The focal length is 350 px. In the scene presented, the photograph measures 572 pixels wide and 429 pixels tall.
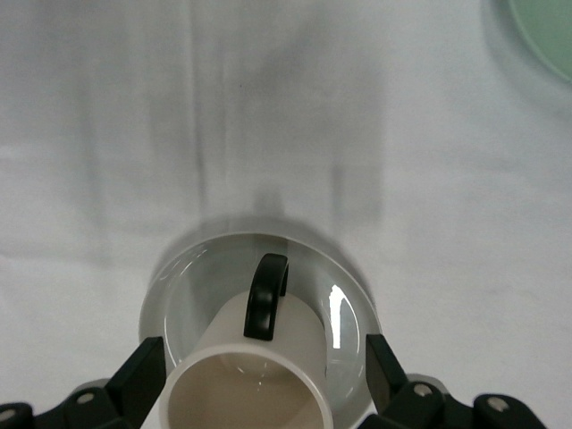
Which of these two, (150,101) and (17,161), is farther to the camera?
(17,161)

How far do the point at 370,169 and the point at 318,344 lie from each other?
11.9 cm

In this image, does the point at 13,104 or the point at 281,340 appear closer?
the point at 281,340

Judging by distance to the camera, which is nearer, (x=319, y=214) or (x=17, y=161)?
(x=319, y=214)

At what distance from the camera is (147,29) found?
0.766ft

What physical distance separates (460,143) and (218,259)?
0.609 ft

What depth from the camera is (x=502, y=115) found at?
0.217m

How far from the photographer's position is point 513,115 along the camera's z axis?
0.709 feet

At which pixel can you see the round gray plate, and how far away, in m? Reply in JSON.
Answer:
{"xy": [344, 300], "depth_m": 0.251}

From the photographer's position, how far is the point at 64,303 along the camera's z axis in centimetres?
28.8

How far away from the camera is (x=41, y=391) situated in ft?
1.016

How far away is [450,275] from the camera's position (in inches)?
9.52

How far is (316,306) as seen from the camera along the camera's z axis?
0.254m

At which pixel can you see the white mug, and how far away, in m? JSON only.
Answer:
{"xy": [254, 374], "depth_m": 0.261}

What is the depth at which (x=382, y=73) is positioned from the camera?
22.1 centimetres

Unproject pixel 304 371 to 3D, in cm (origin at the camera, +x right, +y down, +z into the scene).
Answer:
(0.8, 7.9, 17.5)

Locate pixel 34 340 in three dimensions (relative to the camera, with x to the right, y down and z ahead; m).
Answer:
(-0.222, 0.109, 0.299)

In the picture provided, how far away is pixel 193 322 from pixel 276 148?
0.149 metres

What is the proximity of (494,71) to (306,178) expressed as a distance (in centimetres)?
13.5
